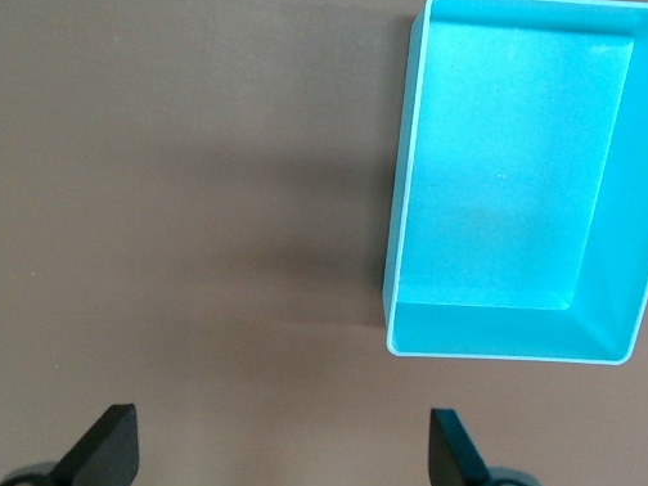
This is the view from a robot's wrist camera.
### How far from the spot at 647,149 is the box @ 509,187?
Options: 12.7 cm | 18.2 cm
12.7 cm

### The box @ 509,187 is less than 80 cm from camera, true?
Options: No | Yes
Yes

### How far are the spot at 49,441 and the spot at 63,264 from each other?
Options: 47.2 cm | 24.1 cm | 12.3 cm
24.1 cm

